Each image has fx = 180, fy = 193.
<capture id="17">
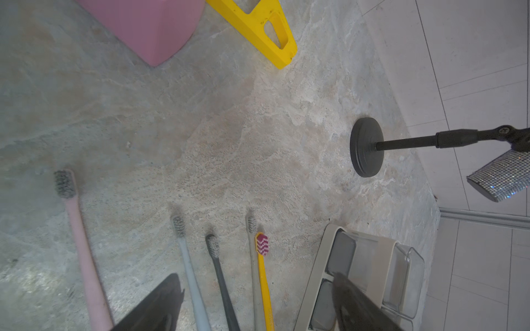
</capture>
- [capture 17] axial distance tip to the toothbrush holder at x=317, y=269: 12.8 centimetres
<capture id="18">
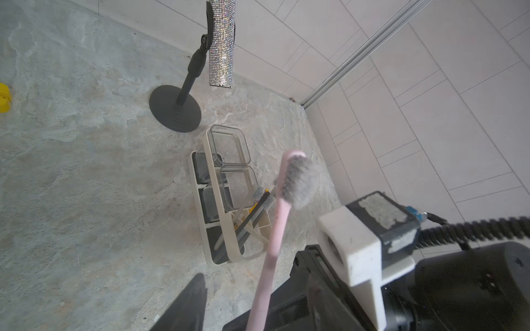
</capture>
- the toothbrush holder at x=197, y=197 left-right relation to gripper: Left
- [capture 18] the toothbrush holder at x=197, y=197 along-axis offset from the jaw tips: 24.4 centimetres
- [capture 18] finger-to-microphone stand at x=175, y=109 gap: 40.6 centimetres
